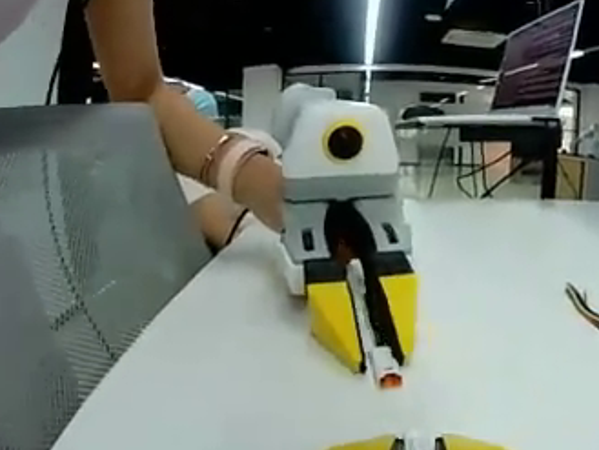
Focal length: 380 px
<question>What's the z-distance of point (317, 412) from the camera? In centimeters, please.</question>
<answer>13.8 centimeters.</answer>
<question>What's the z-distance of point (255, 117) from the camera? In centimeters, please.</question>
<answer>590.4 centimeters.</answer>
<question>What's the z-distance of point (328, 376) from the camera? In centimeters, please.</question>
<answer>16.3 centimeters.</answer>
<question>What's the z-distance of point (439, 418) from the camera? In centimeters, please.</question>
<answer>12.4 centimeters.</answer>
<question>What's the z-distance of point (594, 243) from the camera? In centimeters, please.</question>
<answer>32.0 centimeters.</answer>
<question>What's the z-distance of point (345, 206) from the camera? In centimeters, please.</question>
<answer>26.2 centimeters.</answer>
